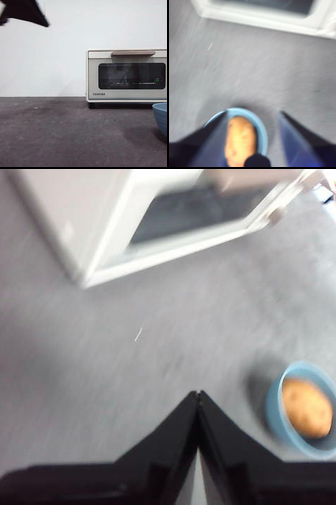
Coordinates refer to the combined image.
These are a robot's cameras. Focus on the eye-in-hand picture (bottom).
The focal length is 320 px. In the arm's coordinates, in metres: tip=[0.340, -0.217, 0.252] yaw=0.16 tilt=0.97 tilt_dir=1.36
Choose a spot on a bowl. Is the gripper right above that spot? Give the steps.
Bowl: pixel (276, 407)
Where the gripper would land: (84, 479)
Gap right in the image: about 0.213 m
Gap up in the image: about 0.087 m
Image right, in the arm's axes = (cos(yaw), sin(yaw)) = (cos(0.16), sin(0.16)) = (0.987, 0.159)
Image up, in the arm's axes = (-sin(yaw), cos(yaw)) = (-0.159, 0.987)
Move = gap right * image right + gap up * image up = 0.213 * (0.987, 0.159) + 0.087 * (-0.159, 0.987) = (0.196, 0.120) m
Goal = tip + move = (0.340, -0.217) + (0.196, 0.120) = (0.536, -0.097) m
Distance to move = sqrt(0.196^2 + 0.120^2) = 0.230 m
Lined up (within 0.02 m)? 0.230 >= 0.02, so no
